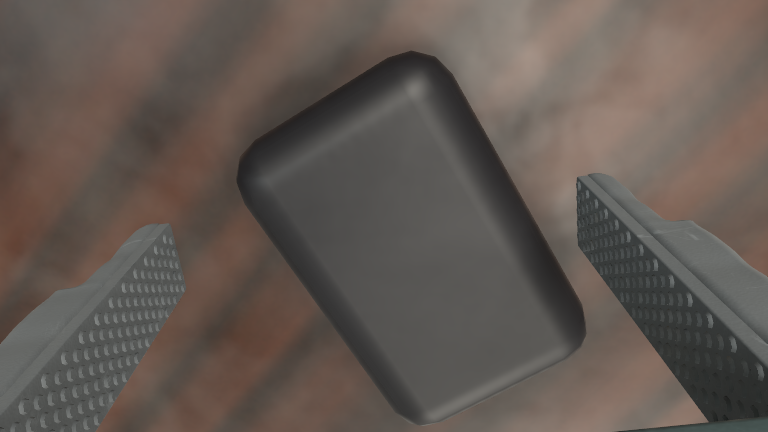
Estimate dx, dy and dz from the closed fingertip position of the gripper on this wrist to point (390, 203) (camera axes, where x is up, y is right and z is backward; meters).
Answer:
(0.010, 0.005, -0.018)

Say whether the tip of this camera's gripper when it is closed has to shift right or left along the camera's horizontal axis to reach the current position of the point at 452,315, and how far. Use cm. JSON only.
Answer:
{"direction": "right", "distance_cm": 2.8}

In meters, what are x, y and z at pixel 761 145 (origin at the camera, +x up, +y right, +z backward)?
(0.028, 0.149, -0.255)

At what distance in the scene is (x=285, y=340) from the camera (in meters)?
0.284

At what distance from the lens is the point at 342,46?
0.790 feet

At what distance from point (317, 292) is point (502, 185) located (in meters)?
0.079

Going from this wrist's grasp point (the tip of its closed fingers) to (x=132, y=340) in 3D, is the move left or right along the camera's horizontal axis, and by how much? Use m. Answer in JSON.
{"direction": "left", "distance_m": 0.063}

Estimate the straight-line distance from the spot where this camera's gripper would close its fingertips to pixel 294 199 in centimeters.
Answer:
3.5

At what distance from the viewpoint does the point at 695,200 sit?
0.262 meters

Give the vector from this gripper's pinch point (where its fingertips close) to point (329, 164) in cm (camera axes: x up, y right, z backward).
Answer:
(2.4, -1.6, -1.3)

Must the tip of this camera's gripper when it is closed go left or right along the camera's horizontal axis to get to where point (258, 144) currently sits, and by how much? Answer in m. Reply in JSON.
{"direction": "left", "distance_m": 0.042}

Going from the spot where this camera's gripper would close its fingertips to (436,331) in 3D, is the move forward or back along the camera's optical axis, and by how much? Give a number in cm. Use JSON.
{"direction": "forward", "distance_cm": 3.6}

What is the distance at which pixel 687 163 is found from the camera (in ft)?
0.843

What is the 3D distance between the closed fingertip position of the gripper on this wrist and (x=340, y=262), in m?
0.031

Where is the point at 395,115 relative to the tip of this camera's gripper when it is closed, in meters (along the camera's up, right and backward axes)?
(0.039, 0.007, -0.008)

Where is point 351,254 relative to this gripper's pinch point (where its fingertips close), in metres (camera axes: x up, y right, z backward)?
(-0.008, -0.009, -0.025)

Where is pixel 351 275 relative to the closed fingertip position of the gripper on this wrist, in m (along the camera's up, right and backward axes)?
(-0.016, -0.009, -0.028)

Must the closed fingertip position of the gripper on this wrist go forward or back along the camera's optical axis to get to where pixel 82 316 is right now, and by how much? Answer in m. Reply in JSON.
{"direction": "back", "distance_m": 0.060}

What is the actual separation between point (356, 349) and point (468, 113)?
0.330 ft

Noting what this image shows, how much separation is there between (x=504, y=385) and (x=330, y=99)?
0.426 ft
